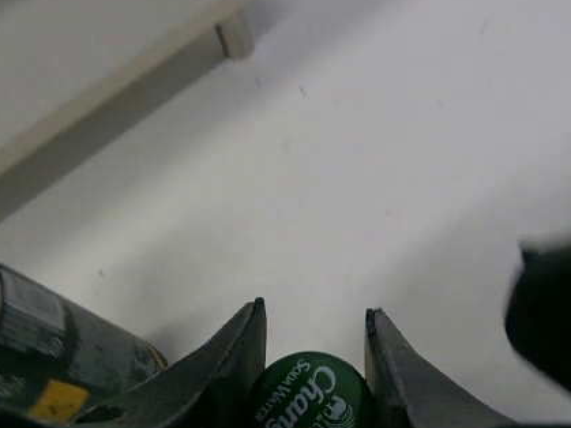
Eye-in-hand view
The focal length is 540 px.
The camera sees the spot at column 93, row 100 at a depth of 36 centimeters.
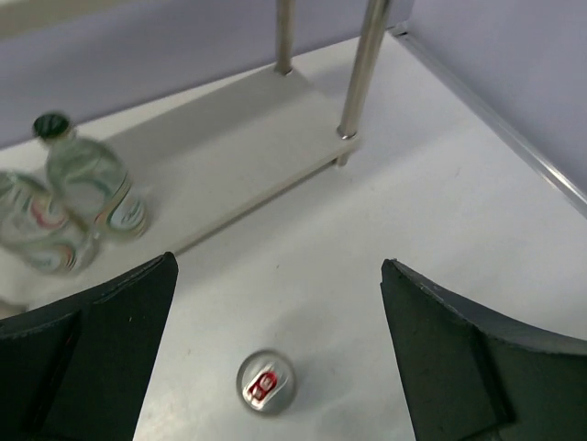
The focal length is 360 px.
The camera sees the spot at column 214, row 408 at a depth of 40 centimeters.
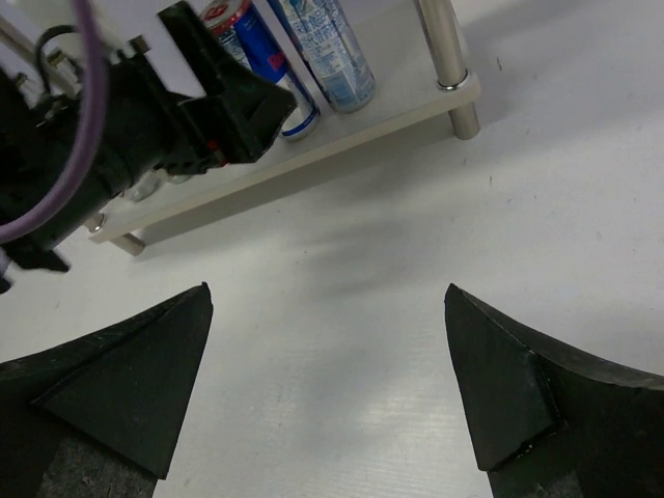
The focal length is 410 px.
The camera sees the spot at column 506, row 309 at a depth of 31 centimeters.
